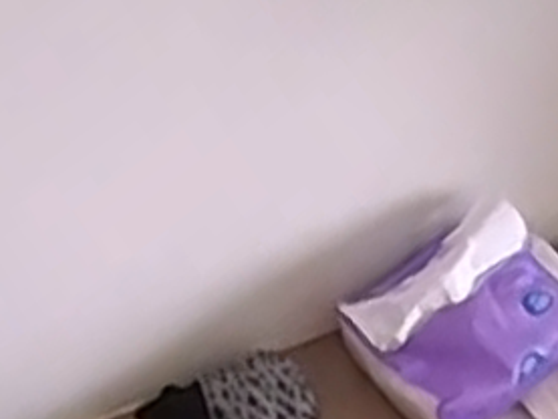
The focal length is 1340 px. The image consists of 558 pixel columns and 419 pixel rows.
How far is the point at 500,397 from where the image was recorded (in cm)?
73.5

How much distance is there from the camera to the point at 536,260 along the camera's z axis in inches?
29.96

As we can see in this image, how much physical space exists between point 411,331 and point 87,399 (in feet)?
0.650

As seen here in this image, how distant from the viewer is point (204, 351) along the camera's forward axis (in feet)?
2.661

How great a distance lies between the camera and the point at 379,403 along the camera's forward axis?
2.610ft

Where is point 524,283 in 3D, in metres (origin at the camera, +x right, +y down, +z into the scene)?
(0.138, 0.041, 0.746)

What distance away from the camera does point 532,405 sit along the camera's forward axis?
2.519 ft

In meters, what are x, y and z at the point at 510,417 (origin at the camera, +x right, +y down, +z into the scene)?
(0.133, 0.120, 0.764)

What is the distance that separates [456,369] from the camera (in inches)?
29.23

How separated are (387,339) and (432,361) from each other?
0.093 ft

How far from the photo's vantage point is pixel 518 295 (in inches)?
29.25

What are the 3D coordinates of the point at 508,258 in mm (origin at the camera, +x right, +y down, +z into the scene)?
(131, 28, 759)

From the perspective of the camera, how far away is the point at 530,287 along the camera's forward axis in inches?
29.34

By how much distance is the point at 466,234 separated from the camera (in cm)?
75.8
